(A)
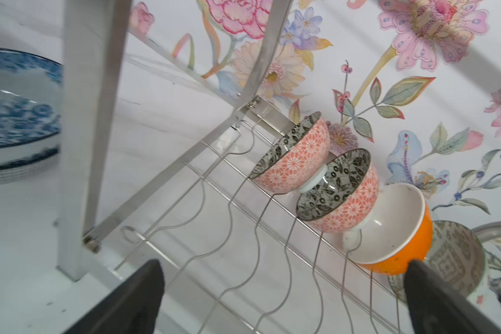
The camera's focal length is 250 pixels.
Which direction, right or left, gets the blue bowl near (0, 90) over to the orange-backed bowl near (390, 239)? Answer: right
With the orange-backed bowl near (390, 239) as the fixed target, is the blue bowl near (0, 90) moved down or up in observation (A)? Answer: down
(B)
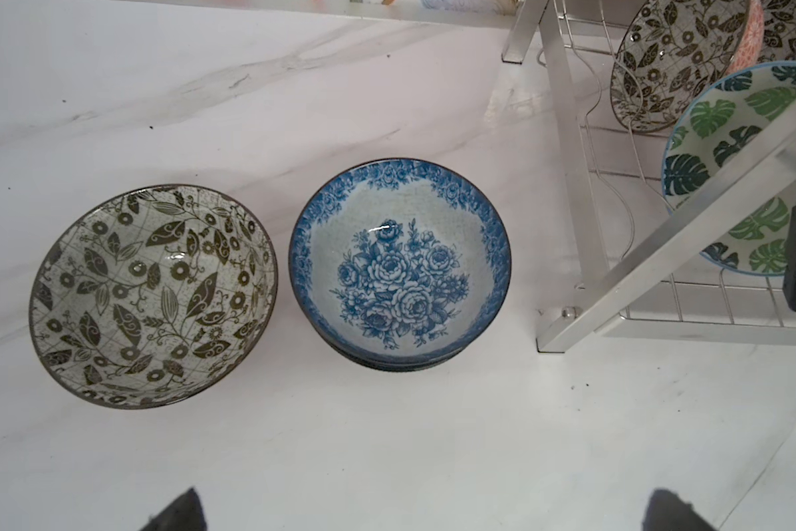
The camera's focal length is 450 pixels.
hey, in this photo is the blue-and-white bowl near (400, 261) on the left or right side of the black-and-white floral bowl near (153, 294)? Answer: right
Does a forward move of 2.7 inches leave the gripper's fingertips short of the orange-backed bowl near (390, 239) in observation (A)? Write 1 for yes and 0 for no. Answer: 1
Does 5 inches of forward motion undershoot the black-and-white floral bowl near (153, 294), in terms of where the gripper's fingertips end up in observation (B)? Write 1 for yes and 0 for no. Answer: 1
